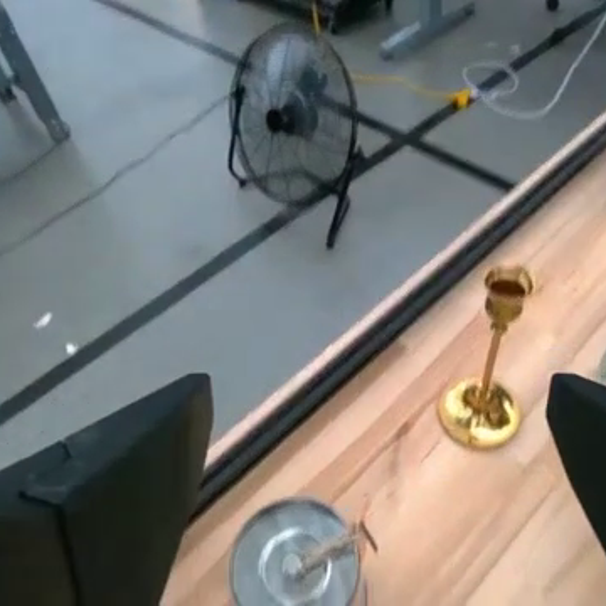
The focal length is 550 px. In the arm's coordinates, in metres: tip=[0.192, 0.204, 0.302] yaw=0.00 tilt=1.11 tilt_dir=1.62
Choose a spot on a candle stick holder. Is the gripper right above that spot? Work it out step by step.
Candle stick holder: pixel (475, 409)
Where the gripper would land: below the image
Gap right in the image ≈ 0.073 m
Gap up in the image ≈ 0.185 m
Image right, in the arm's axes = (cos(yaw), sin(yaw)) = (cos(0.00), sin(0.00)) = (1.000, 0.000)
Image up, in the arm's axes = (-sin(yaw), cos(yaw)) = (0.000, 1.000)
Move = gap right × image right + gap up × image up = 0.073 × (1.000, 0.000) + 0.185 × (0.000, 1.000) = (0.073, 0.185) m
New position = tip + move = (0.192, 0.204) + (0.073, 0.185) = (0.265, 0.389) m
Distance to move = √(0.073² + 0.185²) = 0.199 m
Lined up (within 0.02 m)? 0.199 ≥ 0.02, so no
